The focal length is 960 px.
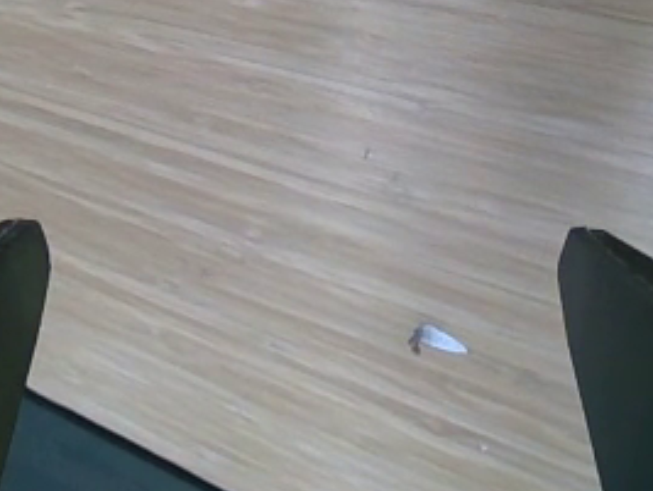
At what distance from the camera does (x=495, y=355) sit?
0.30m

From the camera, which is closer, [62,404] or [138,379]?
[138,379]

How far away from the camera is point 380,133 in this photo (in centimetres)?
29.1

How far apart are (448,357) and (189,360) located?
108 millimetres

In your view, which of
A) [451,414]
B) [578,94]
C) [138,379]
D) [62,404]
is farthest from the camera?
[62,404]

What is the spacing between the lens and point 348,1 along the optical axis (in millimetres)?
282

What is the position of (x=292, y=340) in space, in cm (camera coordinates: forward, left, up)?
(33.6, 1.2, -3.2)

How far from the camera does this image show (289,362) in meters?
0.34

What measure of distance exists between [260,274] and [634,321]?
0.23m

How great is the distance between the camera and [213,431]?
37.0 cm

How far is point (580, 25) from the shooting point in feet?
0.82

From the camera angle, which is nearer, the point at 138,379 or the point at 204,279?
the point at 204,279

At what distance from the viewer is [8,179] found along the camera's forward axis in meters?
0.39

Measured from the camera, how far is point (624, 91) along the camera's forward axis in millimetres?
249

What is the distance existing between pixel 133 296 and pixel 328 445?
9.4 centimetres

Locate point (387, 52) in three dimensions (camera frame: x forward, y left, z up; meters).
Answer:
(0.281, -0.018, 0.058)

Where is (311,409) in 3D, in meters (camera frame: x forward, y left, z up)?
(0.341, 0.005, -0.056)

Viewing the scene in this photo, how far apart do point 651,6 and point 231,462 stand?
22.7cm

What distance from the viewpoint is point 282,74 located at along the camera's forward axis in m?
0.30

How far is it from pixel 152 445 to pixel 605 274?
0.29 meters

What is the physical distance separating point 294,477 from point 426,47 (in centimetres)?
16.6

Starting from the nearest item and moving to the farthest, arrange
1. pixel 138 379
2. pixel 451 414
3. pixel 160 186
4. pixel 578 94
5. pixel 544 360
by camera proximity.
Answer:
1. pixel 578 94
2. pixel 544 360
3. pixel 451 414
4. pixel 160 186
5. pixel 138 379
